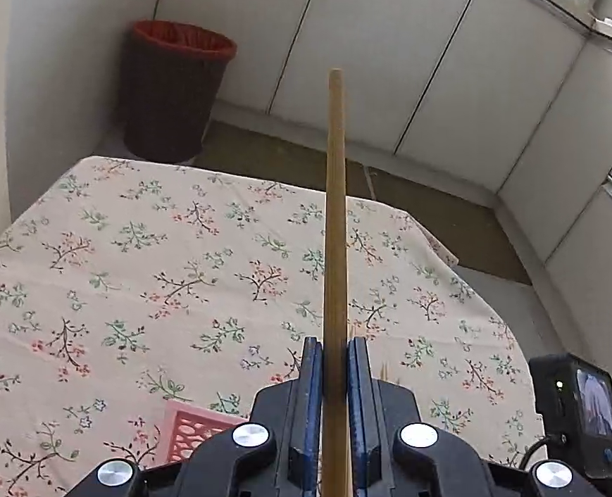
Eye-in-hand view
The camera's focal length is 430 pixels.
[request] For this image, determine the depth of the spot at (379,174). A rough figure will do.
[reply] 134 cm
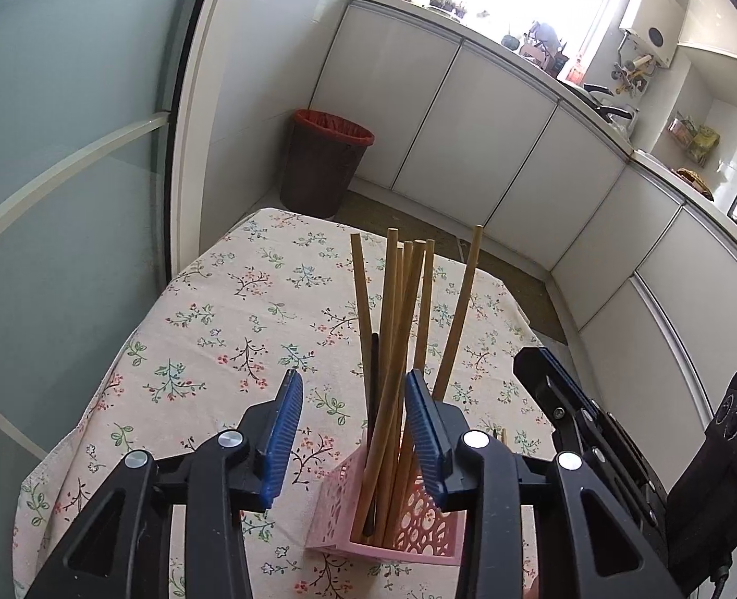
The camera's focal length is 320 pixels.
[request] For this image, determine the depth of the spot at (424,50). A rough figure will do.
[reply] 82 cm
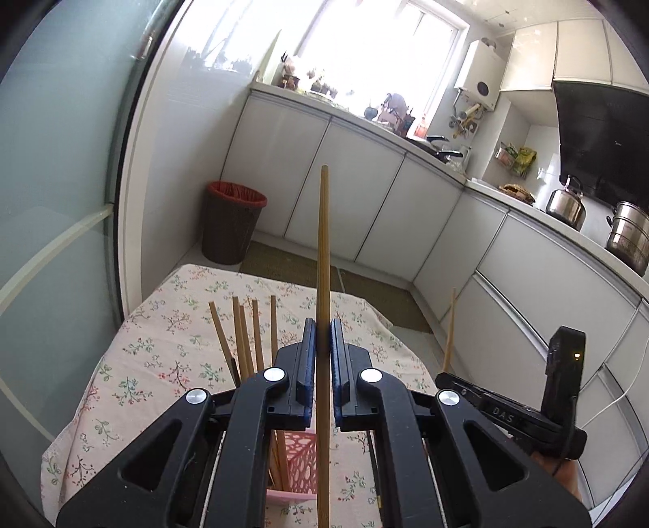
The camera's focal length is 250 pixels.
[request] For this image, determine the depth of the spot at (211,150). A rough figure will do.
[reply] 82 cm
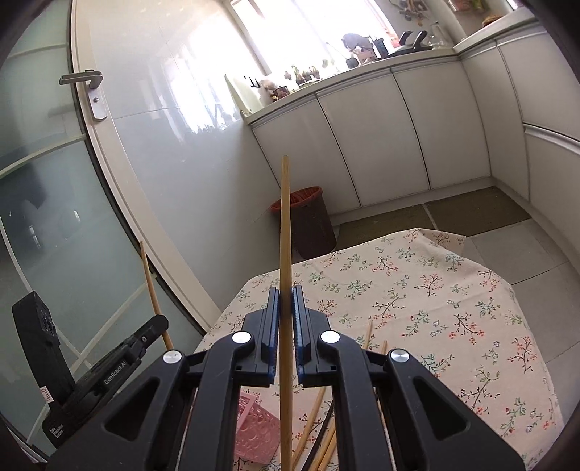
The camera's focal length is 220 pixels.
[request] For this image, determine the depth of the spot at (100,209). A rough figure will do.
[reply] 34 cm
